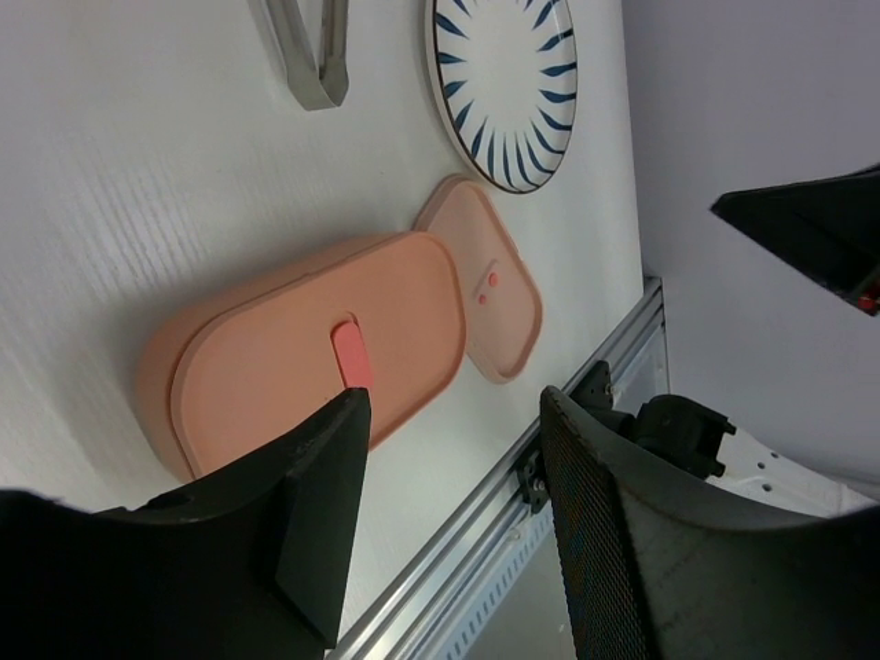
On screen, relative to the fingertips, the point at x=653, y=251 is higher.
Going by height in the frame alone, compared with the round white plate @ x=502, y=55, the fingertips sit lower.
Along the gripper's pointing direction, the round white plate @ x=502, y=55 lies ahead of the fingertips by 0.356 m.
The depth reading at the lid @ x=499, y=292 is 0.462 m.
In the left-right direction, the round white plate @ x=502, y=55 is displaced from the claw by 0.039 m right.
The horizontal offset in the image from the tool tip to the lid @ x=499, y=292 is 0.042 m right.
